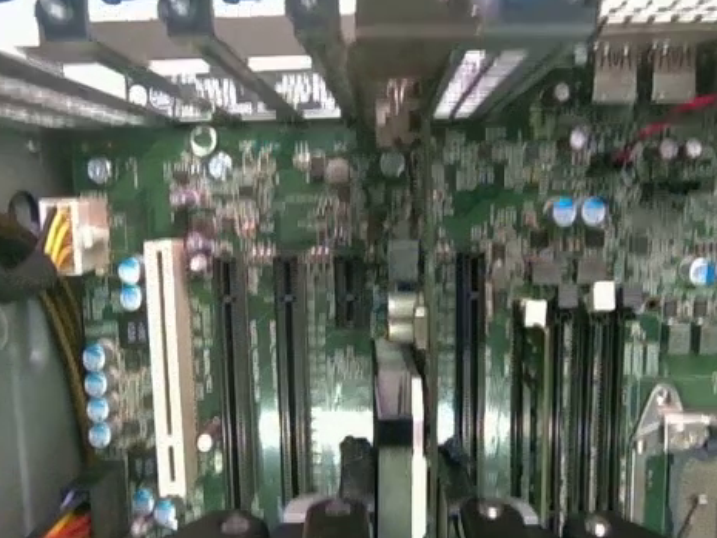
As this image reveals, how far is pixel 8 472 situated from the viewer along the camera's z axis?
186 millimetres

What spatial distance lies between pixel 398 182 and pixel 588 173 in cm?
6.3

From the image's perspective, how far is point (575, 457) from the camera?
210 millimetres

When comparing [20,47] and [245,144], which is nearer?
[20,47]

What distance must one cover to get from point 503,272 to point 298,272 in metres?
0.070

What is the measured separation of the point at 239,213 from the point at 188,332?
0.147 feet

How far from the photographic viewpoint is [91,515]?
19.8 centimetres

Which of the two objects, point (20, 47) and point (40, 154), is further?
point (40, 154)

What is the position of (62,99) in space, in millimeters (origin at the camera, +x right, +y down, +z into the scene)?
(-73, -42, 151)

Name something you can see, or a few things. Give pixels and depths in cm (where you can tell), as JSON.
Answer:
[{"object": "gpu", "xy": [401, 433]}, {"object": "motherboard", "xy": [299, 248], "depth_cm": 20.9}]

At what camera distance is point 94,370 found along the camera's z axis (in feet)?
0.693

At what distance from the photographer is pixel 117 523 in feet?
0.686

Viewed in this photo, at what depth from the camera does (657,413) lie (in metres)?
0.207

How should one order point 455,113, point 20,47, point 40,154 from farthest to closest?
point 40,154
point 455,113
point 20,47

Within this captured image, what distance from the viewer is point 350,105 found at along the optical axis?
177 millimetres

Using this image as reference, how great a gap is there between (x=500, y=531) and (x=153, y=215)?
0.160 metres

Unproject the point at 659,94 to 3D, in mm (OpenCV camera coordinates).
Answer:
(92, -54, 183)

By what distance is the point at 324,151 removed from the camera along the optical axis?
0.205 m
